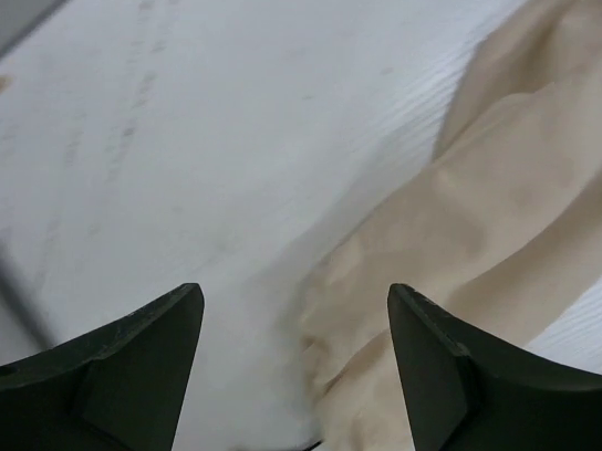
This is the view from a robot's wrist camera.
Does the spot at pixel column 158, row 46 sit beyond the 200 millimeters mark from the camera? Yes
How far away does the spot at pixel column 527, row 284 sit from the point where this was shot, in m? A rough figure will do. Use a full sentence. The distance between the lens and the spot at pixel column 527, row 284 is 0.25 meters.
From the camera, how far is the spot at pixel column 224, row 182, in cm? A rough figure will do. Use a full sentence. The camera is separated from the spot at pixel column 224, row 182 by 26 centimeters.
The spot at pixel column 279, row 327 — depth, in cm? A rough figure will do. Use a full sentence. The z-distance from the camera to the spot at pixel column 279, row 327 is 27 centimeters.
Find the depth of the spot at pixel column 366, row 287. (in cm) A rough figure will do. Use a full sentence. From the viewpoint of this photo, the spot at pixel column 366, row 287 is 24 centimeters away.
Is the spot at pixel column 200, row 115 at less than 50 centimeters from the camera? Yes
